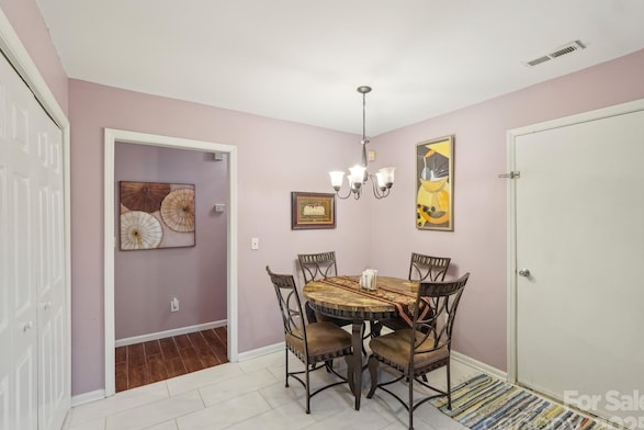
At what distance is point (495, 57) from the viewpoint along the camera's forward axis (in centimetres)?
214

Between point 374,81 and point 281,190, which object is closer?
point 374,81

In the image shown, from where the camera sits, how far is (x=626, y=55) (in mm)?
2054

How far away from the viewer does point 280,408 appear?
7.57ft

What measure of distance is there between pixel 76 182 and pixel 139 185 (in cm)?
117

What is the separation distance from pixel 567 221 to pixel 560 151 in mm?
530

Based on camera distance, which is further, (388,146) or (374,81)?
(388,146)

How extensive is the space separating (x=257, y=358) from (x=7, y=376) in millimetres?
2238

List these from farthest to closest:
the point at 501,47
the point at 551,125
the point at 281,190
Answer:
the point at 281,190 → the point at 551,125 → the point at 501,47

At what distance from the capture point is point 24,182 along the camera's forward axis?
1.42 metres

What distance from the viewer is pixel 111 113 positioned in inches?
101

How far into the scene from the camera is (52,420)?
183 centimetres

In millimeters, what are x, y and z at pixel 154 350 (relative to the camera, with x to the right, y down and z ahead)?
(-1814, 1469, 3362)

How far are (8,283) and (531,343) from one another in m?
3.32

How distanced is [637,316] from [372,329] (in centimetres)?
188

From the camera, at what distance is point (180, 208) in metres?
3.82

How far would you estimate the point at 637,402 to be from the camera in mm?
2005

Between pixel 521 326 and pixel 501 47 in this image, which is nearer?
pixel 501 47

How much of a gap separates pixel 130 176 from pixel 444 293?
11.4 ft

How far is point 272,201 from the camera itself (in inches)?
133

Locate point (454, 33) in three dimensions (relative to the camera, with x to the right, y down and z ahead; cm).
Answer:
(79, -108, 187)

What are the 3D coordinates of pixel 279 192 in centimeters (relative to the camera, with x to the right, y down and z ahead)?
(-47, -24, 343)

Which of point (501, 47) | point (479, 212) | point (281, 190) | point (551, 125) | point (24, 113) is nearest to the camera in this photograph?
point (24, 113)
